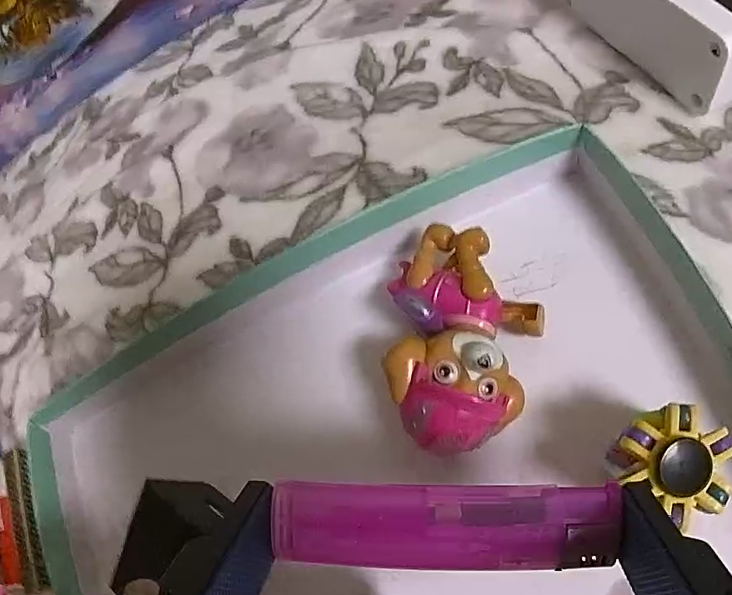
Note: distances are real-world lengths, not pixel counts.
- Please compute the straight-line distance between the spot at pixel (306,514) and the spot at pixel (518,398).
- 3.2 in
- Please compute the straight-line distance between the spot at pixel (36,323) and the spot at pixel (543,442).
- 11.8 in
- Please compute the straight-line distance between the spot at pixel (570,296) and the spot at pixel (586,129).
- 2.6 in
- How far is the spot at pixel (543,442) from where the picture was taken?
- 6.6 in
- Determine whether the spot at pixel (570,296) or the spot at pixel (518,398) is closer to the camera.
- the spot at pixel (518,398)
- Which of these two is further from the camera: the spot at pixel (306,514), the spot at pixel (77,362)?
- the spot at pixel (77,362)
- What depth would a depth sensor at the camera report for the spot at pixel (586,129)?
- 7.0 in
